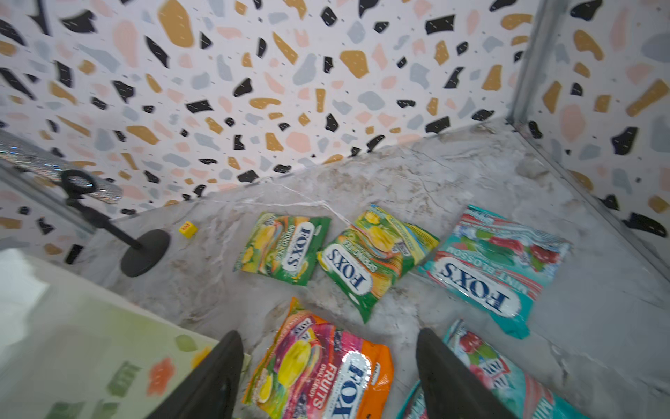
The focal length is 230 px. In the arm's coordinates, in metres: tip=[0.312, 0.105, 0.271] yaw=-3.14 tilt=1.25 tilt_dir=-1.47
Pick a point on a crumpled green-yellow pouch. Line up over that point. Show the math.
Crumpled green-yellow pouch: at (377, 257)
Where the gripper would land: (390, 410)
Gap right in the picture ≈ 0.014 m (as if seen from straight overhead; perspective puts the point's pixel left of the landing spot)
Gap up in the picture ≈ 0.167 m
Picture right, in the arm's axes = (cos(yaw), sin(yaw)) = (cos(-3.14), sin(-3.14)) = (-1.000, -0.002)
Picture up, in the arm's axes = (-sin(yaw), cos(yaw)) = (0.002, -1.000)
Move = gap right × picture right + gap up × picture up = 0.014 × (-1.000, -0.002) + 0.167 × (0.002, -1.000) = (-0.014, -0.167) m
Goal = tip + move = (0.312, 0.105) + (-0.014, -0.167) = (0.298, -0.062) m
Distance to move = √((-0.014)² + (-0.167)²) = 0.168 m
Already lined up (within 0.02 m)? 0.168 ≥ 0.02, so no
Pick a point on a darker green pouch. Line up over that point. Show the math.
Darker green pouch: at (286, 250)
Where the gripper would land: (390, 410)
Gap right in the picture ≈ -0.145 m
Gap up in the picture ≈ 0.216 m
Picture right, in the arm's axes = (cos(yaw), sin(yaw)) = (cos(-3.14), sin(-3.14)) = (-1.000, -0.002)
Picture up, in the arm's axes = (-sin(yaw), cos(yaw)) = (0.002, -1.000)
Move = gap right × picture right + gap up × picture up = -0.145 × (-1.000, -0.002) + 0.216 × (0.002, -1.000) = (0.145, -0.216) m
Goal = tip + move = (0.312, 0.105) + (0.145, -0.216) = (0.457, -0.111) m
Distance to move = √(0.145² + (-0.216)²) = 0.260 m
Already lined up (within 0.02 m)? 0.260 ≥ 0.02, so no
